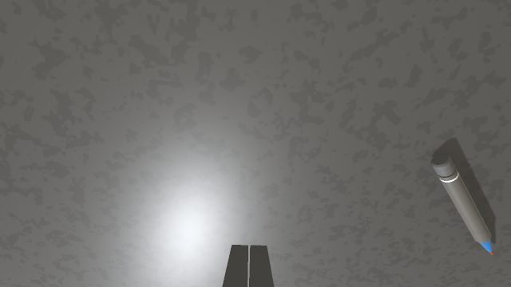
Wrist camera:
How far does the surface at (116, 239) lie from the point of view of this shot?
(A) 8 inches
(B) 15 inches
A

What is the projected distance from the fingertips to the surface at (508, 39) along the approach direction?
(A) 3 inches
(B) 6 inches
A

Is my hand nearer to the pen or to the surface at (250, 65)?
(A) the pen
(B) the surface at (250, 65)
B

